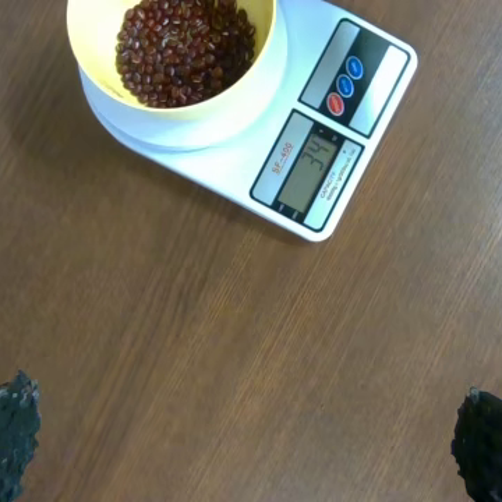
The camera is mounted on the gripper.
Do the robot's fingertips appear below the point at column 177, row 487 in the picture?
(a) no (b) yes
a
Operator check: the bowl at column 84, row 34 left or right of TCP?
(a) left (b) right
a
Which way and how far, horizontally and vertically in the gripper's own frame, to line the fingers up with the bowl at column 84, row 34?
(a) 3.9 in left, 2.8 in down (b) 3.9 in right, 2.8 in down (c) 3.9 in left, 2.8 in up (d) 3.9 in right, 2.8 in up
c
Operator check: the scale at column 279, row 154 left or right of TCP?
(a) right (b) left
a
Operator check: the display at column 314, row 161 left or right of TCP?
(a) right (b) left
a
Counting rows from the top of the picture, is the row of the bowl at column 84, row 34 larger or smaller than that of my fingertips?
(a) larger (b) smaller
b
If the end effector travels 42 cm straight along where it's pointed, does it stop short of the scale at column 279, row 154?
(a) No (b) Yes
a
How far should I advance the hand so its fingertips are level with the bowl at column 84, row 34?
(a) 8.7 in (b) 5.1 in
a
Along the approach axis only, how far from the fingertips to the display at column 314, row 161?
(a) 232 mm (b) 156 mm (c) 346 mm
a
